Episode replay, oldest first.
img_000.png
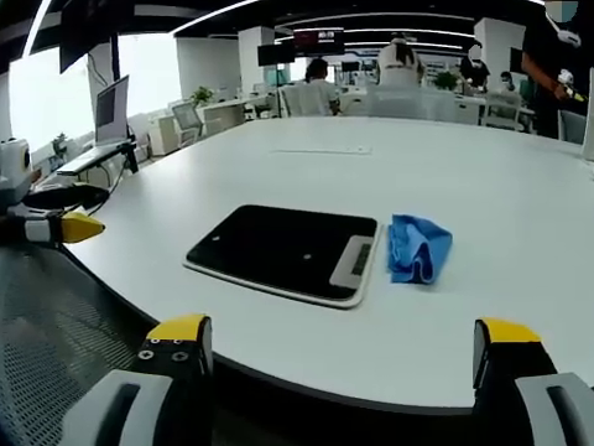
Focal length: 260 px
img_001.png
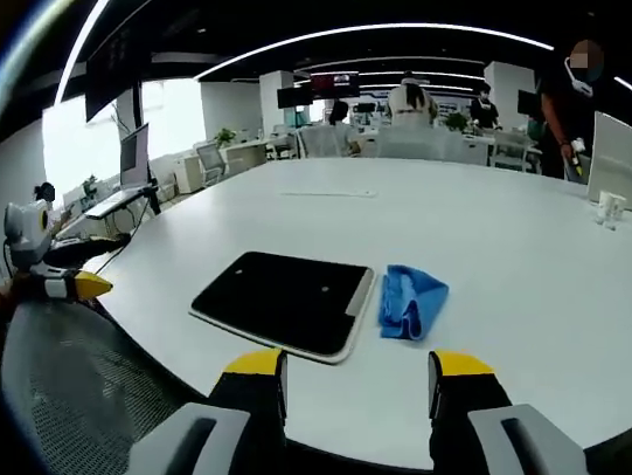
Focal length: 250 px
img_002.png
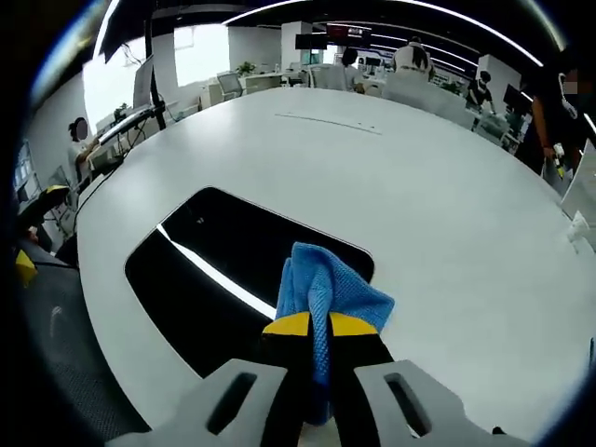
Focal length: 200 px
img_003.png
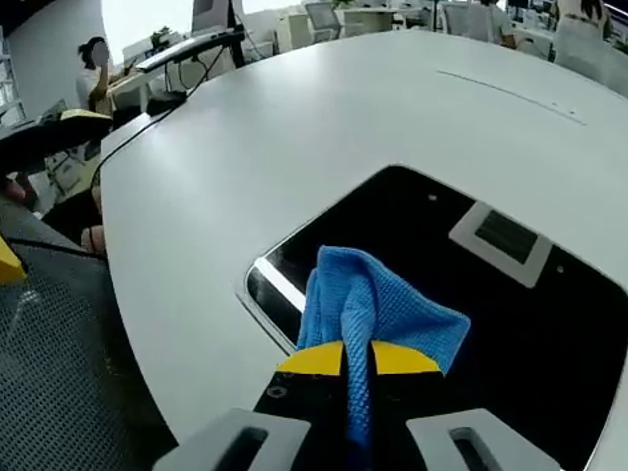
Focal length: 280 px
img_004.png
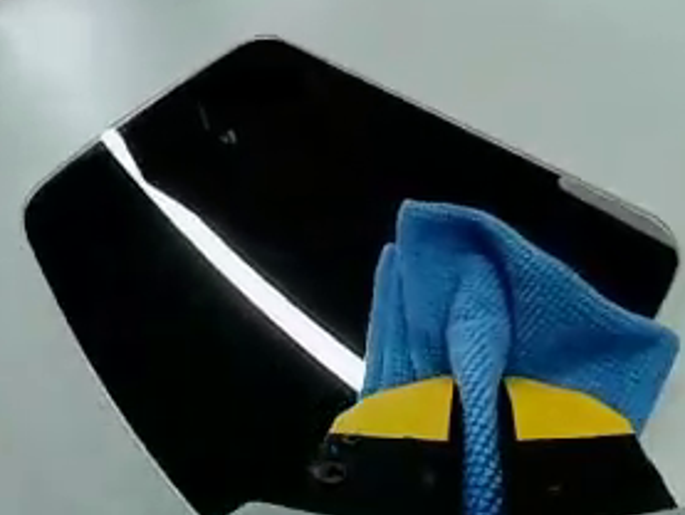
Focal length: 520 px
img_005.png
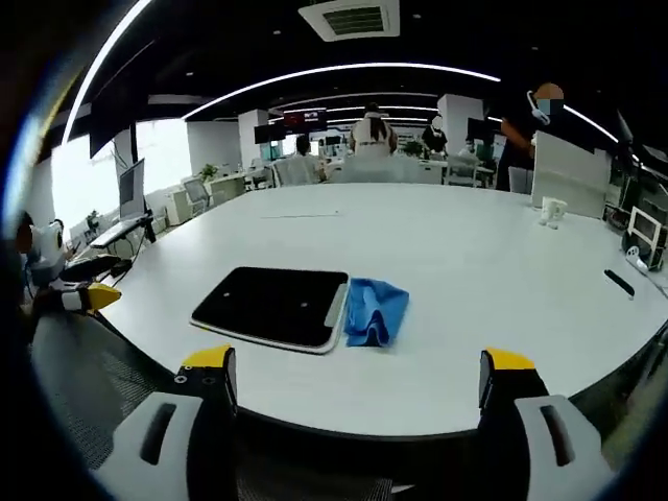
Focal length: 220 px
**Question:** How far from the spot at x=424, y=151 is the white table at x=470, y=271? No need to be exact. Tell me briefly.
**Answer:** Roughly 3.45 m.

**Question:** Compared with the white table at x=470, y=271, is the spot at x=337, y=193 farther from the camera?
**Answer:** yes

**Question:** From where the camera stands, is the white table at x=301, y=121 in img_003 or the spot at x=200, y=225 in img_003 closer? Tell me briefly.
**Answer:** That's the spot at x=200, y=225 in img_003.

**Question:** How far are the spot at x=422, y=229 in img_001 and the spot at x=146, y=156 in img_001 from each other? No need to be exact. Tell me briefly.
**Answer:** Close to 0.99 m.

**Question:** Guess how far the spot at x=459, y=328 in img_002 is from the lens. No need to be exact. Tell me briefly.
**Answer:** 0.11 m or so.

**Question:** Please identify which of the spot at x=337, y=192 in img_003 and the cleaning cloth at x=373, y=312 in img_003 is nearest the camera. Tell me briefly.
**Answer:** Should be the cleaning cloth at x=373, y=312 in img_003.

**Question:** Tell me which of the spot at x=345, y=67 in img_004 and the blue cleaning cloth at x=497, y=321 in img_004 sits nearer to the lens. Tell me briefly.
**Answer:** The blue cleaning cloth at x=497, y=321 in img_004 sits closer.

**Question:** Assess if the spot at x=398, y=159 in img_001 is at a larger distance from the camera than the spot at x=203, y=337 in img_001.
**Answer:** yes

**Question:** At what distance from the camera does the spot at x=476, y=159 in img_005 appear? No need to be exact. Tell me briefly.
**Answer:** It's roughly 2.83 m from the lens.

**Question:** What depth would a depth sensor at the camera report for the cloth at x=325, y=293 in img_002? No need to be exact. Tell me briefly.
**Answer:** Roughly 0.11 m from the viewpoint.

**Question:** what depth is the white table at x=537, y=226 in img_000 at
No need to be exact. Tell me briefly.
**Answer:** 0.27 m.

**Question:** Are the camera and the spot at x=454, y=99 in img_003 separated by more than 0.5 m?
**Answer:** no

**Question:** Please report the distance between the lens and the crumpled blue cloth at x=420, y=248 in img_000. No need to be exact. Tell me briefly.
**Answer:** Approximately 0.24 m.

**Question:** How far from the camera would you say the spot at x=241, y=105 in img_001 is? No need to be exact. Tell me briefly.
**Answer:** 5.87 m.

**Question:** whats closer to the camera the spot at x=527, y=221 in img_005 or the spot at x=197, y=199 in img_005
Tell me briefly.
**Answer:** Looks like the spot at x=527, y=221 in img_005.

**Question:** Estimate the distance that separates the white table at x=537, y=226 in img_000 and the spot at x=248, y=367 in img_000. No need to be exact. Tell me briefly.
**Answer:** roughly 0.43 m

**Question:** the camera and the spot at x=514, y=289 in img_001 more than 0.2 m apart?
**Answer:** yes

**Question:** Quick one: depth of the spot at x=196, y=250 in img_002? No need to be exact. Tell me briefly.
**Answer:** Roughly 0.16 m from the viewpoint.

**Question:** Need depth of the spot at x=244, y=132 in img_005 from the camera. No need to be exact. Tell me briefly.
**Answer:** Estimated at 5.68 m.

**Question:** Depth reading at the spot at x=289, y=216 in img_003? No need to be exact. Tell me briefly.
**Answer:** About 0.21 m from the camera.

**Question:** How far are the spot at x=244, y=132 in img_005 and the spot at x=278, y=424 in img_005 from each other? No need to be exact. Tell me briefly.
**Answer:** My estimate is 7.51 m.

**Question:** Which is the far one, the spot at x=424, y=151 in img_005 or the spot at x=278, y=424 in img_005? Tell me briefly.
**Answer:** That would be the spot at x=424, y=151 in img_005.

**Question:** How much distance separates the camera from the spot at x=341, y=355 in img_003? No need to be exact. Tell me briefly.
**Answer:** 0.10 m or so.

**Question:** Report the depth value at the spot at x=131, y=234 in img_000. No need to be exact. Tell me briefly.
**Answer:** Roughly 0.40 m.

